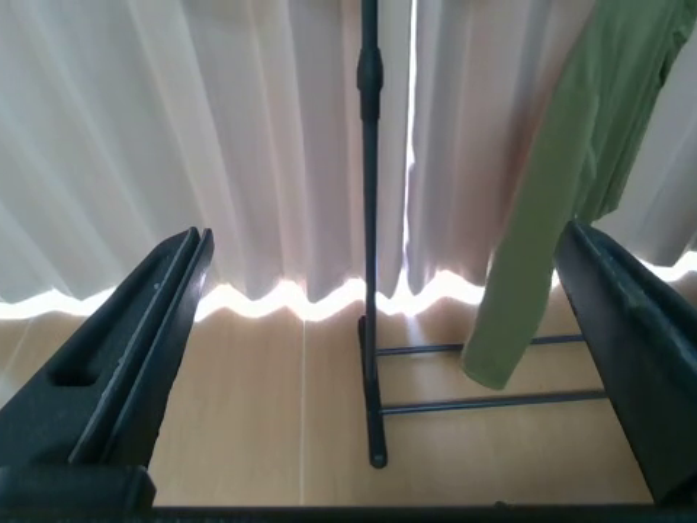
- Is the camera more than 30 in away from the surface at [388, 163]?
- yes
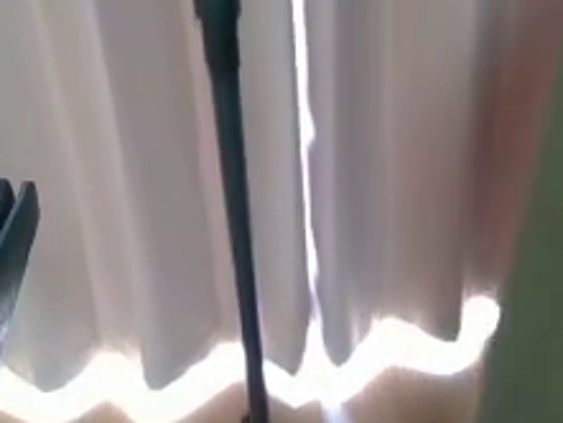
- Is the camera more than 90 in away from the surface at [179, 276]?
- no
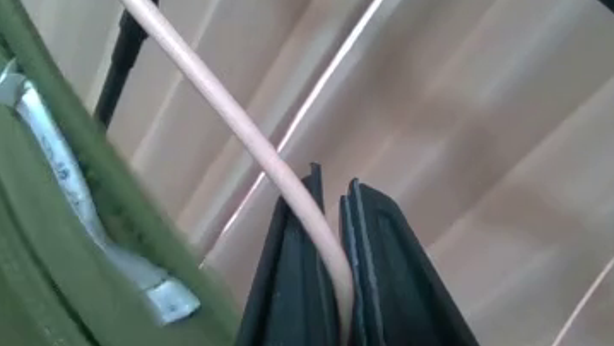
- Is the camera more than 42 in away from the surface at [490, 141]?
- no
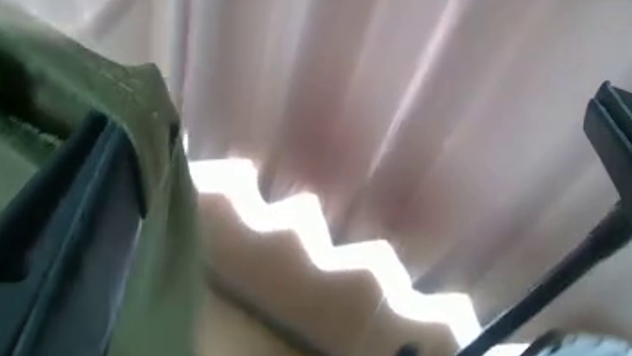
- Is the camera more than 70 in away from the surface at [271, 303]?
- no
